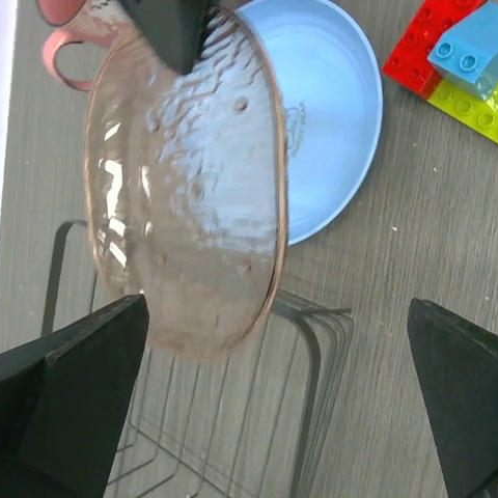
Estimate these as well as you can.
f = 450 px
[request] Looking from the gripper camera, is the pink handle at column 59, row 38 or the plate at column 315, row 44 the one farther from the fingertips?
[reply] pink handle
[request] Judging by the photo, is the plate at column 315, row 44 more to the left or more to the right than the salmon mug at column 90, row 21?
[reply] right
